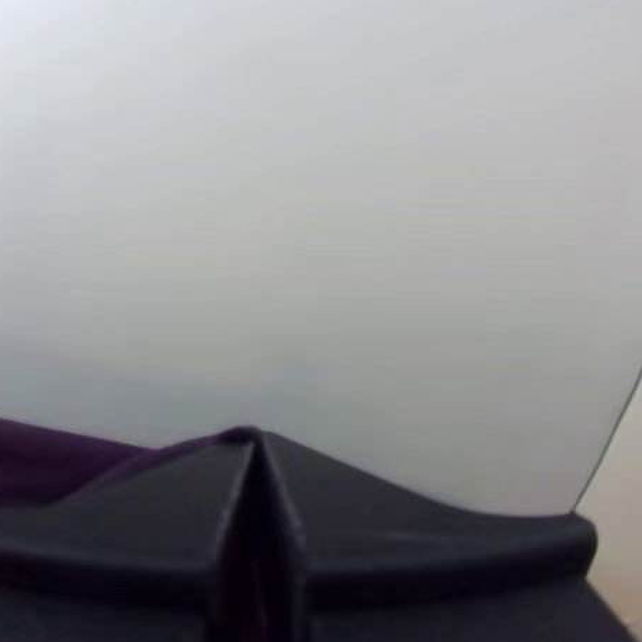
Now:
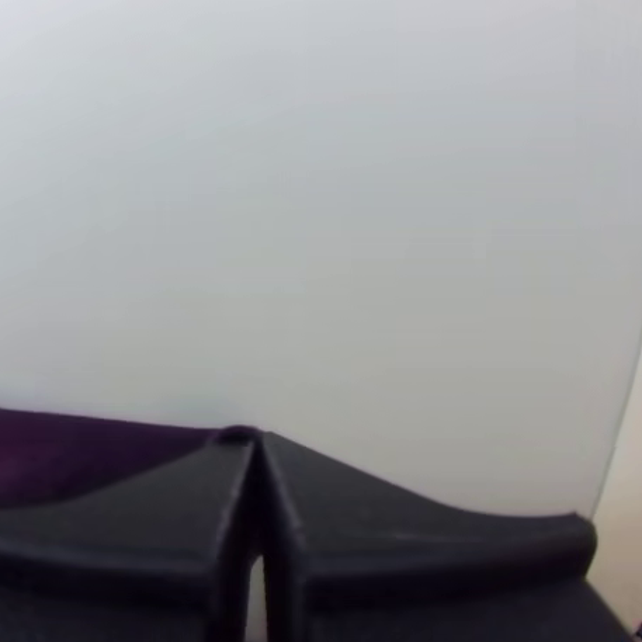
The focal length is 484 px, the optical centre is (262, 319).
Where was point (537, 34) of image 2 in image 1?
[608, 65]
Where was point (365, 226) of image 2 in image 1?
[436, 199]
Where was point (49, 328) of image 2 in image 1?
[195, 233]
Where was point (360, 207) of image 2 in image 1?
[434, 184]
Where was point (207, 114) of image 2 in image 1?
[330, 99]
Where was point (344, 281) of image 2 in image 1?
[414, 237]
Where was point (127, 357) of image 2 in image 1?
[247, 263]
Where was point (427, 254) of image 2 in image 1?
[481, 229]
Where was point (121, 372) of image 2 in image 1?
[241, 273]
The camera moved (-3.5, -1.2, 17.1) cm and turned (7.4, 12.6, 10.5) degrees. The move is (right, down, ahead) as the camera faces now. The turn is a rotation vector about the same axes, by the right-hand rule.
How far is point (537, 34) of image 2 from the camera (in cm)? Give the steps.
In image 1: (608, 65)
Lens distortion: too large to triangulate
Estimated depth ≈ 44.1 cm
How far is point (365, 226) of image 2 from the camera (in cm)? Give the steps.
In image 1: (436, 199)
Lens distortion: too large to triangulate
Estimated depth ≈ 45.4 cm
